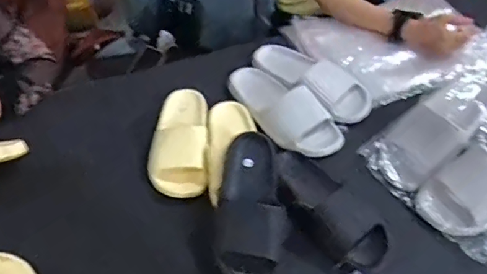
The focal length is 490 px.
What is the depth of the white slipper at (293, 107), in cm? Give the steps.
Edge pixels: (248, 67), (327, 155)
True size across the view: about 22.7 cm
Size in pixels = sqrt((327 - 248)^2 + (155 - 67)^2) = 118 px
Distance = focal length * true size / size in pixels = 490 * 22.7 / 118 = 94.3 cm
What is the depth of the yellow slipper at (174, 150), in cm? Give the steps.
Edge pixels: (178, 89), (177, 197)
True size across the view: about 20.0 cm
Size in pixels = sqrt((178 - 177)^2 + (197 - 89)^2) = 108 px
Distance = focal length * true size / size in pixels = 490 * 20.0 / 108 = 90.7 cm
